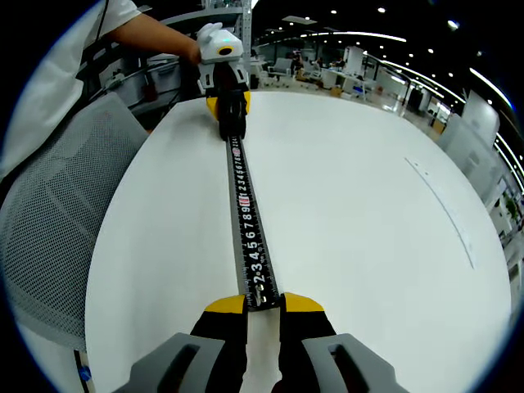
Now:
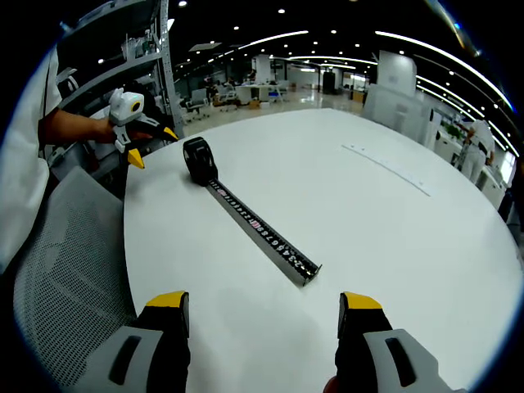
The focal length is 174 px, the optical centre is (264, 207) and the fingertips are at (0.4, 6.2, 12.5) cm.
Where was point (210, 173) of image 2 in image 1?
[234, 127]
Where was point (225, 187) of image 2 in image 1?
[243, 148]
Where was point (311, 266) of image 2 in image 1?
[272, 292]
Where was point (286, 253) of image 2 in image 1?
[254, 256]
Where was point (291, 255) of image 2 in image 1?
[257, 262]
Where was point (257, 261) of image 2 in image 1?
[221, 250]
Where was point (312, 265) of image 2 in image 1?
[274, 291]
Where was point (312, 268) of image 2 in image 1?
[271, 294]
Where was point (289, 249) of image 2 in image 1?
[261, 252]
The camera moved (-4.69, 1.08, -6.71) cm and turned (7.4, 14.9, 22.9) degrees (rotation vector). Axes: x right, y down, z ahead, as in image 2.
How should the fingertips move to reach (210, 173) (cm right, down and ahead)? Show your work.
Match in image 1: (234, 127)
Lens distortion: small
Without the rotation = (234, 127) rotated by (-7.4, -14.9, -22.9) degrees = (161, 174)
Shift in x = 161 - 210 = -49 px
Pixels from centre = 161 - 264 = -103 px
Depth = (focal length * move right - pixels from centre * move ahead) / shift = (174 * (-4.69) - (-103) * (-6.71)) / (-49) = (-816.06 - 691.13) / (-49) = -1507.19 / (-49) = 30.8 cm
Right of the camera ~ -10.2 cm
Down from the camera ~ -6.2 cm
From the fingertips = (right, down, depth) - fingertips = (-10.2, -6.2, 30.8) - (0.4, 6.2, 12.5) = (-10.6, -12.4, 18.3) cm
Between the fingers? no
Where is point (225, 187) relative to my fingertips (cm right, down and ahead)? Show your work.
Match in image 1: (243, 148)
Lens distortion: small
Without the rotation = (243, 148) rotated by (-7.4, -14.9, -22.9) degrees = (178, 190)
Shift in x = 178 - 225 = -47 px
Pixels from centre = 178 - 264 = -86 px
Depth = (focal length * move right - pixels from centre * move ahead) / shift = (174 * (-4.69) - (-86) * (-6.71)) / (-47) = (-816.06 - 577.06) / (-47) = -1393.12 / (-47) = 29.6 cm
Right of the camera ~ -6.8 cm
Down from the camera ~ -3.4 cm
From the fingertips = (right, down, depth) - fingertips = (-6.8, -3.4, 29.6) - (0.4, 6.2, 12.5) = (-7.2, -9.6, 17.1) cm
Between the fingers? no
